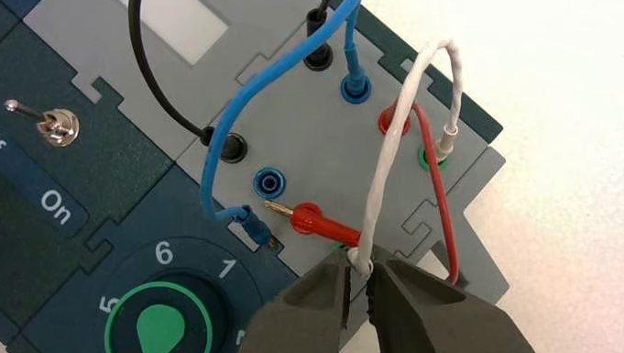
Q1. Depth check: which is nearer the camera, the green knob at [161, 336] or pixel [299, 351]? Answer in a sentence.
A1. Pixel [299, 351] is closer.

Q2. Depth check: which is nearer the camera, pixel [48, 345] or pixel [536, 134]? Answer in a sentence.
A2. Pixel [48, 345] is closer.

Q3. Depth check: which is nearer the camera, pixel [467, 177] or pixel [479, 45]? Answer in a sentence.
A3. Pixel [467, 177] is closer.

